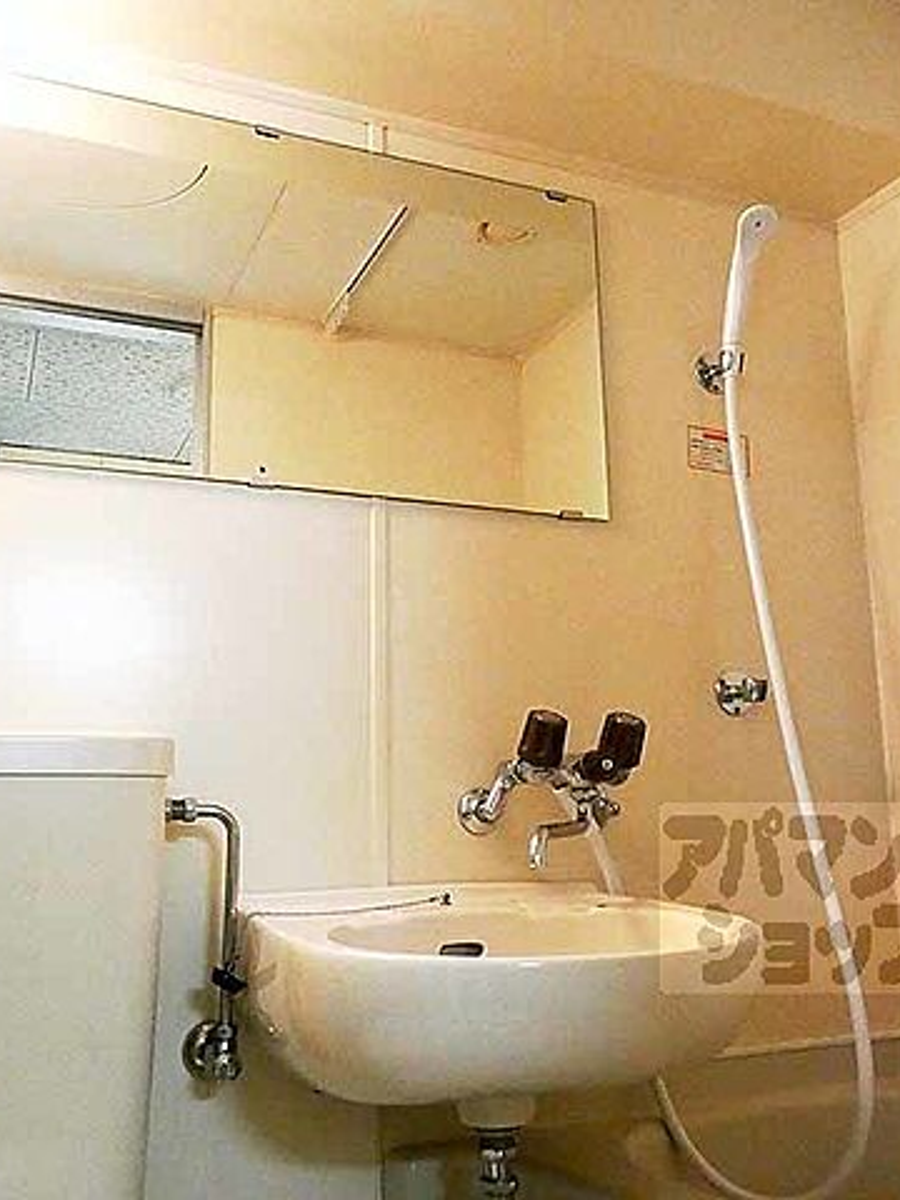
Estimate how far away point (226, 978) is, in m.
1.043
